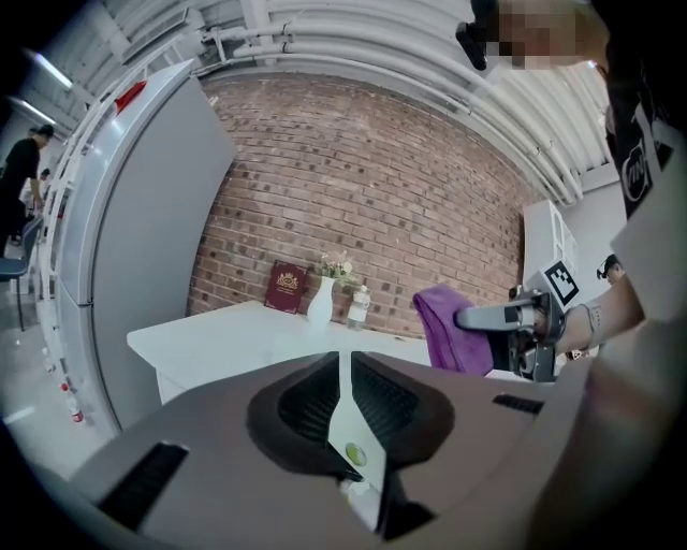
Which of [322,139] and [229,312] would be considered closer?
[229,312]

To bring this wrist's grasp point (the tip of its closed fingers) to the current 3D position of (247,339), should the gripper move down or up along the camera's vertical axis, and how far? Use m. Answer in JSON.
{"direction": "down", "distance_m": 0.113}

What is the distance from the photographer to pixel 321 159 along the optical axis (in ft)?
2.595

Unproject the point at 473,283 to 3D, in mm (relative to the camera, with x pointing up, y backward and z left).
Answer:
(-58, -880, -842)

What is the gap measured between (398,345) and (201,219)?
1.090m

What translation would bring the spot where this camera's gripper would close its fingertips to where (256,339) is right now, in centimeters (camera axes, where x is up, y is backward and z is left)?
(-11.8, -26.5, 23.5)

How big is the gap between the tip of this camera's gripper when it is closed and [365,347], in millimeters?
483

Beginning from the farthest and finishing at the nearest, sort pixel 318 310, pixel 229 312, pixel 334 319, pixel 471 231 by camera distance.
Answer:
1. pixel 471 231
2. pixel 334 319
3. pixel 318 310
4. pixel 229 312

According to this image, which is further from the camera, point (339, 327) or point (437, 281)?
point (437, 281)

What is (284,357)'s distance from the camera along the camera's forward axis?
0.340m

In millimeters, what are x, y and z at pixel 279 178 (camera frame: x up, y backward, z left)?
(513, -766, 341)

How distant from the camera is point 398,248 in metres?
0.826

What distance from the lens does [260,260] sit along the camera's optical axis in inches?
29.54

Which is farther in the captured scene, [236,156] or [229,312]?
[236,156]

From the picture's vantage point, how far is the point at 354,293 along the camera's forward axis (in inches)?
29.79

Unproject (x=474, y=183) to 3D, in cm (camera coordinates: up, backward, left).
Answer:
(67.2, -90.7, -97.0)

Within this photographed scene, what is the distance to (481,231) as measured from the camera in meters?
0.897

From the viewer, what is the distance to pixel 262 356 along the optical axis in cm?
31.4

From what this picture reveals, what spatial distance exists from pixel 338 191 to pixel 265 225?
414 millimetres

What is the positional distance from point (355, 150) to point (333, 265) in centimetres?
72.0

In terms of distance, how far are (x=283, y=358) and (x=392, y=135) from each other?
50.69 inches

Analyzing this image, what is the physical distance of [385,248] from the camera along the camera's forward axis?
81.8 centimetres

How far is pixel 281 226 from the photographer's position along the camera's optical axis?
764mm

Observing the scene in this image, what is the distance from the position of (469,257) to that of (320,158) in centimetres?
108.2

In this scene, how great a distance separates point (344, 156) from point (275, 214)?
1.669 ft

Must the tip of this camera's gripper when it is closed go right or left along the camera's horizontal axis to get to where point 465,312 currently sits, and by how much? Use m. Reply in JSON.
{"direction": "right", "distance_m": 0.145}

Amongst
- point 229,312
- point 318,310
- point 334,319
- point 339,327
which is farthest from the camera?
point 334,319
